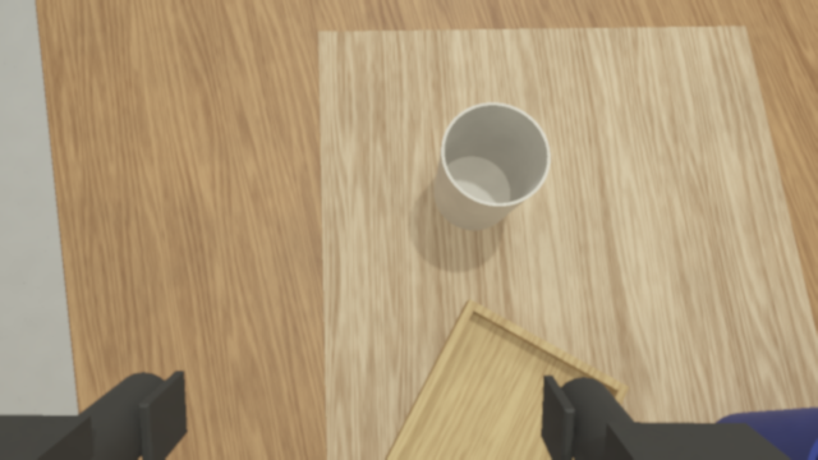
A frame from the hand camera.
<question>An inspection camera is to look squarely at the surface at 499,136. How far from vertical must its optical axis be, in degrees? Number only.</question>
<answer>87</answer>
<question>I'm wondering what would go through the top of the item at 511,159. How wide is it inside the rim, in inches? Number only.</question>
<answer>2.2</answer>
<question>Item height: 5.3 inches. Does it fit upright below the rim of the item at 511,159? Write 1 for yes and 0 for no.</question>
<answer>0</answer>
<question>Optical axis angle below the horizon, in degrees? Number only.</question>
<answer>76</answer>
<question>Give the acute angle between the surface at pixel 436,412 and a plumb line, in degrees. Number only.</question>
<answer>90</answer>
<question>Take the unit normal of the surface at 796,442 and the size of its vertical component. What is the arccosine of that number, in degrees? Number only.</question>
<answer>82</answer>
